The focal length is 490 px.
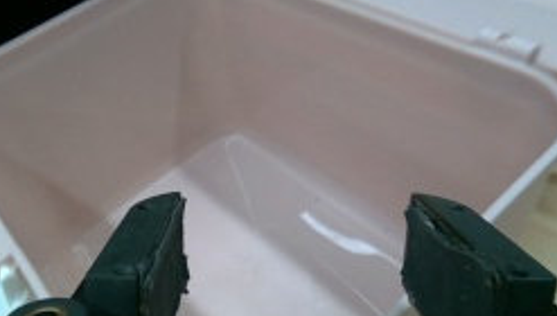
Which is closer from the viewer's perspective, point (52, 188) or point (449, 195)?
point (449, 195)

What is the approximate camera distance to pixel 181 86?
30.3 centimetres

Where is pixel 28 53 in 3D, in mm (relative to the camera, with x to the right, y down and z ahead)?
(-121, -51, 234)

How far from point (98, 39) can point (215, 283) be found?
0.144 metres

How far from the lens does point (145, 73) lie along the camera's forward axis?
281mm

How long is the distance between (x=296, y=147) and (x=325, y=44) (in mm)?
95

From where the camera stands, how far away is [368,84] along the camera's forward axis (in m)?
0.224

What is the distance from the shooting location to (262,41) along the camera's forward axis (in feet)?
0.876

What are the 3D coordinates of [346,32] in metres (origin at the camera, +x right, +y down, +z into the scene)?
(0.028, -0.053, 0.216)

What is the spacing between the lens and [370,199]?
28.0 cm

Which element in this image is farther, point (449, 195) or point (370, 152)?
point (370, 152)

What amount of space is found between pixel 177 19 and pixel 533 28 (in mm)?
180

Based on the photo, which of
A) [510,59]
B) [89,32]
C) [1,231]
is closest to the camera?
[1,231]

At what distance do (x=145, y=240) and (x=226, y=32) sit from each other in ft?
0.729

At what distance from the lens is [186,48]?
11.43 inches

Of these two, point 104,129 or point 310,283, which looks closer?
point 310,283

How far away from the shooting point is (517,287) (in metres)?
0.069

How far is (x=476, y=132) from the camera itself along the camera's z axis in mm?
186

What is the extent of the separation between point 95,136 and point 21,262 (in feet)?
0.501

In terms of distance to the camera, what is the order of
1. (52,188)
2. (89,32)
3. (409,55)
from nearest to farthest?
(409,55)
(89,32)
(52,188)

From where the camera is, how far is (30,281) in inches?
5.25

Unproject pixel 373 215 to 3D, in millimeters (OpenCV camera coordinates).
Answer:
(54, 33, 283)

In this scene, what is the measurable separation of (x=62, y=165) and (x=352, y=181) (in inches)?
6.56
